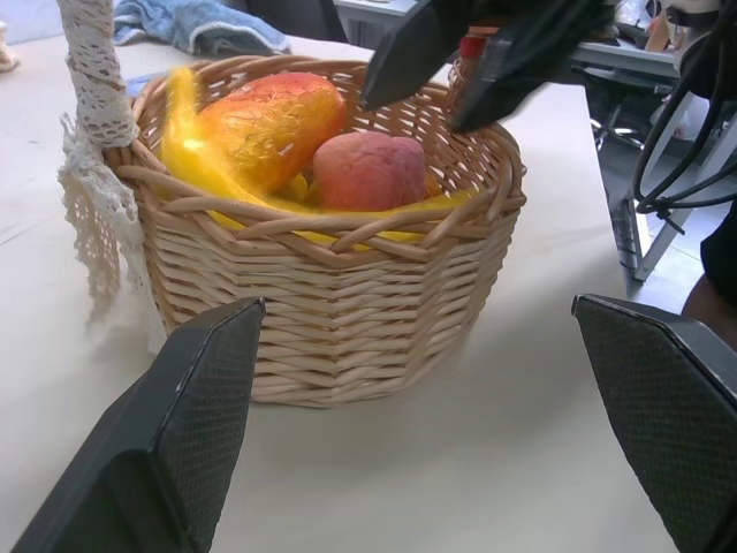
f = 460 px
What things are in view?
Wicker basket, fruit, lace, blue cloth, white table, black cables, gripper jaws

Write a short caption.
A wicker basket of colourful fruit sits on a white table in a cluttered room.

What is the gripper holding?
The gripper at the bottom of the view isn't holding anything; its jaws are open.

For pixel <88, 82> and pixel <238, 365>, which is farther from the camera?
pixel <88, 82>

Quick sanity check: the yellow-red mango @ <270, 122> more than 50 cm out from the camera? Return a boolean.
false

